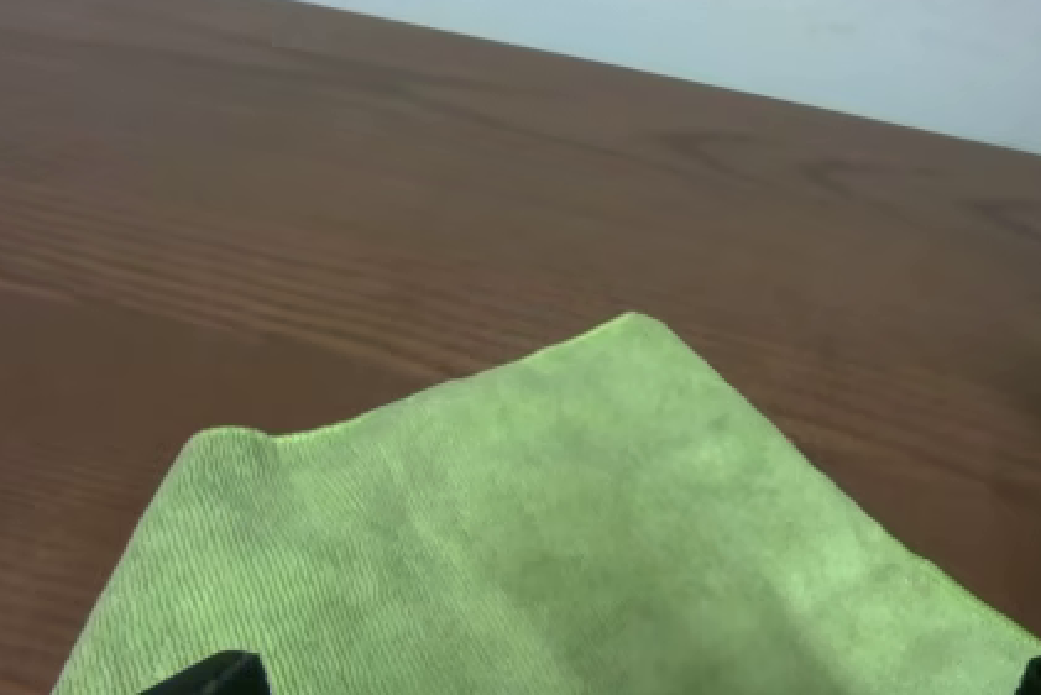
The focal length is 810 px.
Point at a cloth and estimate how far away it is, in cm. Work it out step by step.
Pixel: (619, 656)
Edge pixels: (107, 586), (958, 586)
Size in pixels = 958 - 107 = 851 px
Physical size: about 27.4 cm
Distance from the camera = focal length * physical size / size in pixels = 810 * 27.4 / 851 = 26.1 cm
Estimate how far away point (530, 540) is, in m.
0.271
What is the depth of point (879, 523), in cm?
30.4
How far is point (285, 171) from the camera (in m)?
0.410
